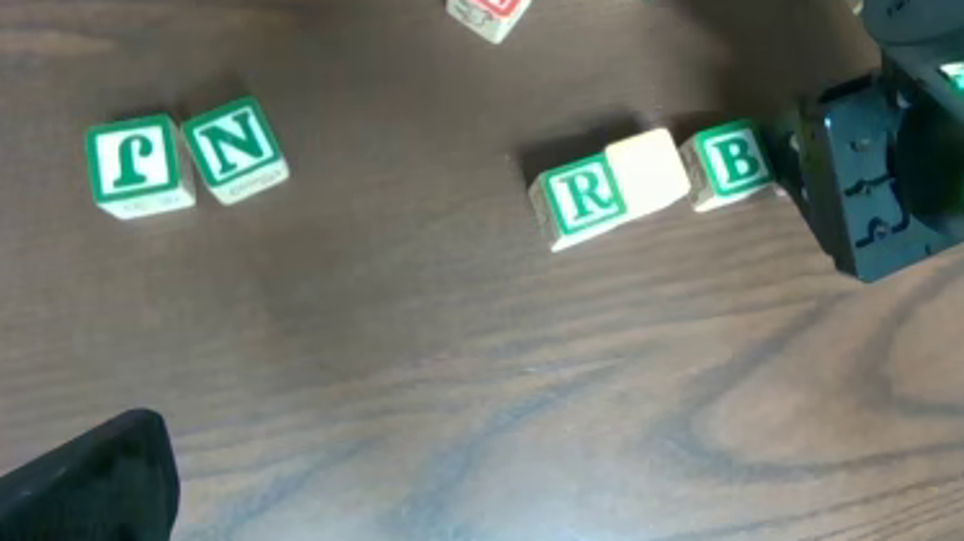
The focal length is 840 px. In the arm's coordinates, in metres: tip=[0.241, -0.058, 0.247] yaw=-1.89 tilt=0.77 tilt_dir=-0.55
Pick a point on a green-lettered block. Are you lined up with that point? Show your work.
Green-lettered block: at (233, 145)
Spot straight below the gripper: (430, 424)
Offset right in the picture ≈ -0.082 m
Offset up in the picture ≈ 0.100 m
Picture right, in the arm's axes = (cos(yaw), sin(yaw)) = (cos(-1.89), sin(-1.89)) = (-0.314, -0.949)
Picture up, in the arm's axes = (-sin(yaw), cos(yaw)) = (0.949, -0.314)
Move = offset right * picture right + offset up * picture up = -0.082 * (-0.314, -0.949) + 0.100 * (0.949, -0.314) = (0.121, 0.046) m
Target = tip + move = (0.241, -0.058) + (0.121, 0.046) = (0.362, -0.012) m
Distance to move = sqrt(0.121^2 + 0.046^2) = 0.129 m
Lined up (within 0.02 m)? 0.129 >= 0.02, so no
